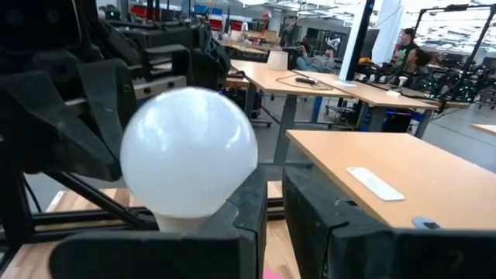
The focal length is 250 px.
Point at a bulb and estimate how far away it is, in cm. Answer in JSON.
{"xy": [190, 150], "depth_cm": 9.2}
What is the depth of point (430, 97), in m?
2.722
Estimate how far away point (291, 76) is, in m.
2.492
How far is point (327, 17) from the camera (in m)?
4.368
